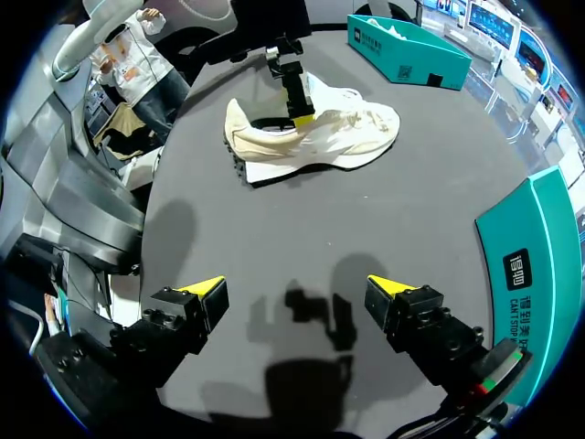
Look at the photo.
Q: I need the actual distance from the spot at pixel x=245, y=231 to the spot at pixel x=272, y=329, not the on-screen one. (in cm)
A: approx. 14.4 centimeters
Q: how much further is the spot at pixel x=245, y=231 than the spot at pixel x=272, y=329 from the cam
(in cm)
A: approx. 6.1 centimeters
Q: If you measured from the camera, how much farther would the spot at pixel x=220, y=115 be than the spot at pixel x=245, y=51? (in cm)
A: approx. 26.9 centimeters
